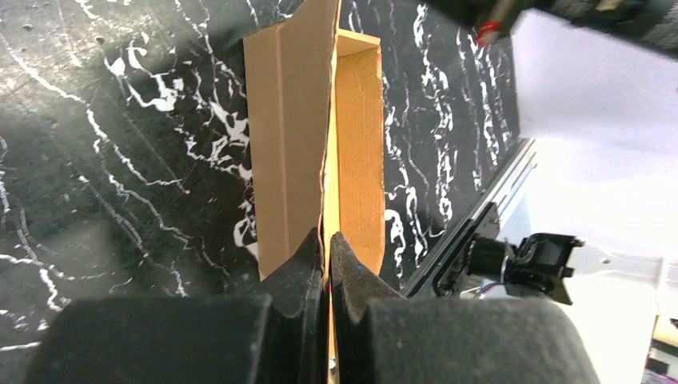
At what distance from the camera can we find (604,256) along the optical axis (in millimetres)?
404

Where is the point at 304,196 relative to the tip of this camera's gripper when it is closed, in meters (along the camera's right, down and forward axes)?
(-0.015, -0.017, 0.057)

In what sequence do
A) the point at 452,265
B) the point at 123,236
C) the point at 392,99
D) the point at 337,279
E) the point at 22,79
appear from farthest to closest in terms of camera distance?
the point at 452,265 > the point at 392,99 > the point at 123,236 > the point at 22,79 > the point at 337,279

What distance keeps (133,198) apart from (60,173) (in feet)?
0.126

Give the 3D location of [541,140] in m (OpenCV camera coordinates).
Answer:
(0.405, -0.106, 0.665)

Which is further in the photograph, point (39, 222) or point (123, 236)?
point (123, 236)

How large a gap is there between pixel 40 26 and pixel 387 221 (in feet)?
1.063

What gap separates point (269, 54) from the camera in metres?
0.222

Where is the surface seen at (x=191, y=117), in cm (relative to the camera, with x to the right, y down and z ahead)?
(-9.3, -5.2, 22.8)

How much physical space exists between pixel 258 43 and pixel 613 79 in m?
0.574

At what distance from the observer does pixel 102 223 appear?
201 millimetres

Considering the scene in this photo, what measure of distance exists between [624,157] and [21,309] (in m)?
0.793

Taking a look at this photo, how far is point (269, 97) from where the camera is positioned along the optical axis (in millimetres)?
229

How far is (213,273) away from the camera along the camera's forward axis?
25.5 centimetres

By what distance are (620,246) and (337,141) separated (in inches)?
28.25

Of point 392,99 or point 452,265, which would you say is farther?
point 452,265

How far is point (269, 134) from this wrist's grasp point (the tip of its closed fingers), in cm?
11.2

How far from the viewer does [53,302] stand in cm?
19.1

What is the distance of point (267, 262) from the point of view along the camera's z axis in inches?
10.49

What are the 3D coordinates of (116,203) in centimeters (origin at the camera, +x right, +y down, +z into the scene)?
(-12.9, 0.5, 20.5)

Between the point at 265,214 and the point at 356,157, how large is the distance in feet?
0.314

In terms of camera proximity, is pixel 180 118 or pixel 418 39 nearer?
pixel 180 118

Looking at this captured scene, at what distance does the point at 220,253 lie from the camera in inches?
10.09

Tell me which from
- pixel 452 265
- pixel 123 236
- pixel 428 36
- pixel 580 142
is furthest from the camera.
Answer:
pixel 580 142

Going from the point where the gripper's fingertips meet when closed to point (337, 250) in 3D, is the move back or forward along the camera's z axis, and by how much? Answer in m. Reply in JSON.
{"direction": "back", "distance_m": 0.035}

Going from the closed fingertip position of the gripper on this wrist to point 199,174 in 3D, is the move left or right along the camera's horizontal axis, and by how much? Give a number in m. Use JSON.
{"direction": "left", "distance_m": 0.089}

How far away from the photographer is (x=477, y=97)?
1.632 ft
